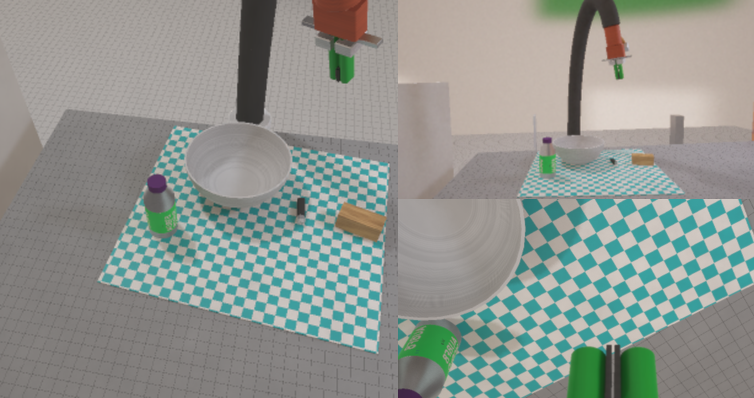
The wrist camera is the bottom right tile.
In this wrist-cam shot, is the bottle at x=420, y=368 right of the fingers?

No

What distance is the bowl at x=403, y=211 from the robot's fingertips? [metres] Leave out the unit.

0.343

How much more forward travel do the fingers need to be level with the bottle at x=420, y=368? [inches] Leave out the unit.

5.9

